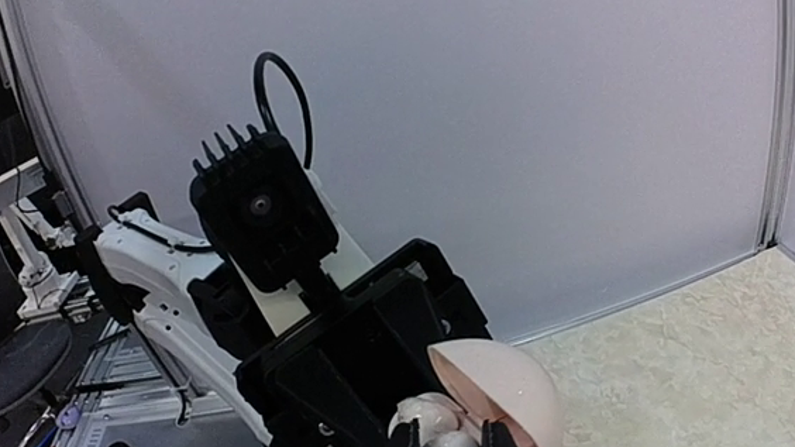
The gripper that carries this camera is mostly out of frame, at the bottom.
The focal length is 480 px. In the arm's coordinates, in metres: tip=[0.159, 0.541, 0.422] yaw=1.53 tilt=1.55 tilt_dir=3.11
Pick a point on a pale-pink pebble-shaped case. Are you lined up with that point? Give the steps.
Pale-pink pebble-shaped case: pixel (491, 377)
Spot straight below the gripper: (450, 443)
Gap right in the image ≈ 0.011 m
Gap up in the image ≈ 0.011 m
Image right, in the arm's axes = (cos(yaw), sin(yaw)) = (cos(1.53), sin(1.53)) = (0.041, 0.999)
Image up, in the arm's axes = (-sin(yaw), cos(yaw)) = (-0.999, 0.041)
Move = gap right × image right + gap up × image up = 0.011 × (0.041, 0.999) + 0.011 × (-0.999, 0.041) = (-0.011, 0.011) m
Target = tip + move = (0.159, 0.541) + (-0.011, 0.011) = (0.148, 0.552) m
Distance to move = √((-0.011)² + 0.011²) = 0.016 m
Lined up (within 0.02 m)? 0.016 < 0.02, so yes
